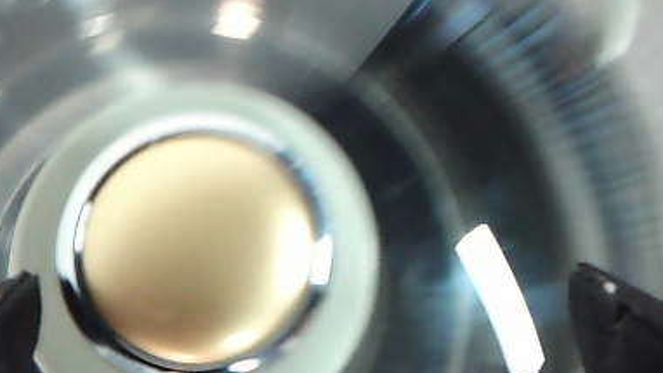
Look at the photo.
[request] Say whether the arm needs to shift left or right to align with the lid at (122, 33).
A) right
B) left
[reply] B)
[request] Would moving the gripper 30 centimetres in its pointing direction leave it still before the lid at (122, 33)?
A) No
B) Yes
[reply] A)
